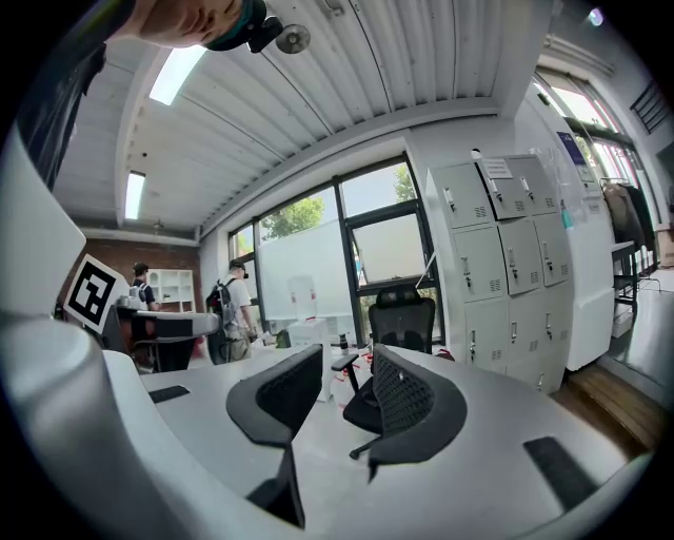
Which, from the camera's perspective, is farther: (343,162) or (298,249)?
(298,249)

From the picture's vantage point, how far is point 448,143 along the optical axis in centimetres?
117.8

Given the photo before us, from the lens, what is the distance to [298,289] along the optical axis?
1.521 meters

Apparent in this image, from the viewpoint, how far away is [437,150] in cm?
122.5

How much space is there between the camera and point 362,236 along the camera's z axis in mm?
1958

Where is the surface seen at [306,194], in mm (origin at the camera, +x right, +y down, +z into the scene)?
(-536, -1110, 2215)

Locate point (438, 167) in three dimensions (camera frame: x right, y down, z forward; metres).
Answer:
(0.641, -0.681, 0.861)

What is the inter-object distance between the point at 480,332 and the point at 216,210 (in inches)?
167.07

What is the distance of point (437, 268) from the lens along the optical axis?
1.441 meters

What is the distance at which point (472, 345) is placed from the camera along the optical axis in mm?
758

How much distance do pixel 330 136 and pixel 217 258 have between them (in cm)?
303.5

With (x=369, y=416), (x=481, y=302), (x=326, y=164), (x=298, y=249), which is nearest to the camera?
(x=369, y=416)

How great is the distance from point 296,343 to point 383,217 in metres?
1.656

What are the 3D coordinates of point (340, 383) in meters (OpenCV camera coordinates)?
(-0.017, 0.904, 1.096)

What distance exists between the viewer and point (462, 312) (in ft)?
2.630

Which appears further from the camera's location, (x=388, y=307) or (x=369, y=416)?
(x=388, y=307)

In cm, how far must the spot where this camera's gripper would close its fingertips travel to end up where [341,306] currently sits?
188.4

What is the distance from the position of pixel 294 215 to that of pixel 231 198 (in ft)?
4.554

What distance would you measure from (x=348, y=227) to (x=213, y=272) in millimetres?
3040

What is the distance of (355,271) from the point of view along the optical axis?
184.0 centimetres

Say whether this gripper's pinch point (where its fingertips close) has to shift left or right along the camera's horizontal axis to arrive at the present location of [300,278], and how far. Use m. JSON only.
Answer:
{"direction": "left", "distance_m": 0.416}

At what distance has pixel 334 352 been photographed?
5.697ft

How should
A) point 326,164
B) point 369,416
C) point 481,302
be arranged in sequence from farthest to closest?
point 326,164 → point 481,302 → point 369,416

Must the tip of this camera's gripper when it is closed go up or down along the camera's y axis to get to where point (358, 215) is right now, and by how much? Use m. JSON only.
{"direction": "up", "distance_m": 0.690}

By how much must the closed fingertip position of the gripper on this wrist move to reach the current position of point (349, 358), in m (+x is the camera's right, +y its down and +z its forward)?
(0.048, 0.526, 0.845)

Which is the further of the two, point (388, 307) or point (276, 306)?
point (276, 306)

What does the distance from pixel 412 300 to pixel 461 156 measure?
1468mm
